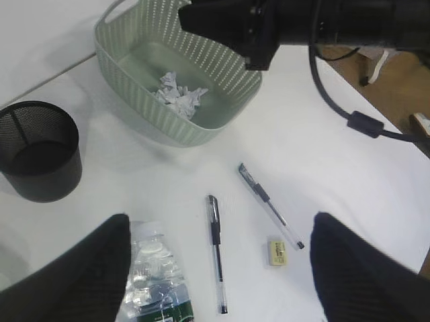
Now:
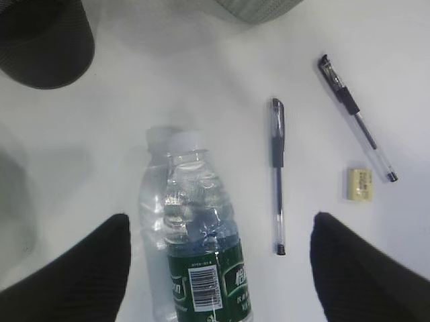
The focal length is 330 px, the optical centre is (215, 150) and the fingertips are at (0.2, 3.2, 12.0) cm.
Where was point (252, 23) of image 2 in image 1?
[191, 146]
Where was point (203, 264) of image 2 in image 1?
[162, 317]
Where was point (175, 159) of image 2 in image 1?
[140, 244]
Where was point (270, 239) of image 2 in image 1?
[215, 302]
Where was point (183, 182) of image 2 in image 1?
[146, 261]
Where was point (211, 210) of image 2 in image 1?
[168, 281]
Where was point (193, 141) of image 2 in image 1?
[153, 229]
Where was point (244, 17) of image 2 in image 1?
[185, 143]
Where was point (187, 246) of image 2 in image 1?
[150, 306]
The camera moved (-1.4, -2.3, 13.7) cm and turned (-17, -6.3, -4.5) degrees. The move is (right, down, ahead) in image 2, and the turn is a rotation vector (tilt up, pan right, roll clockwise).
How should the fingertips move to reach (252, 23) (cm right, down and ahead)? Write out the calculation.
Match in image 1: (191, 146)
Lens distortion: small
With the camera's turn undone = (191, 146) rotated by (17, 6.3, 4.5) degrees = (232, 44)
Shift in y = 44 − 23 = 21 px
Pixels from centre = 44 − 150 = -106 px
Depth = (focal length × move down − pixels from centre × move ahead) ÷ shift = (330 × (-2.3) − (-106) × 13.7) ÷ 21 = (-759 − (-1452.2)) ÷ 21 = 693.2 ÷ 21 = 33.0 cm
Right of the camera = (x − centre x) × depth ÷ focal length = (252 − 215) × 33.0 ÷ 330 = 3.7 cm
Down from the camera = (y − centre y) × depth ÷ focal length = (23 − 150) × 33.0 ÷ 330 = -12.7 cm
From the fingertips = (right, down, depth) − fingertips = (3.7, -12.7, 33.0) − (0.2, 3.2, 12.0) = (3.5, -15.9, 21.0) cm
Between the fingers? no
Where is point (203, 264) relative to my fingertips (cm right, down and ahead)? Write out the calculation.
Match in image 1: (162, 317)
Lens distortion: small
With the camera's turn undone = (162, 317) rotated by (17, 6.3, 4.5) degrees = (194, 203)
Shift in y = 203 − 264 = -61 px
Pixels from centre = 203 − 150 = 53 px
Depth = (focal length × move down − pixels from centre × move ahead) ÷ shift = (330 × (-2.3) − 53 × 13.7) ÷ (-61) = (-759 − 726.1) ÷ (-61) = -1485.1 ÷ (-61) = 24.3 cm
Right of the camera = (x − centre x) × depth ÷ focal length = (203 − 215) × 24.3 ÷ 330 = -0.9 cm
Down from the camera = (y − centre y) × depth ÷ focal length = (264 − 150) × 24.3 ÷ 330 = 8.4 cm
From the fingertips = (right, down, depth) − fingertips = (-0.9, 8.4, 24.3) − (0.2, 3.2, 12.0) = (-1.1, 5.2, 12.3) cm
Between the fingers? no
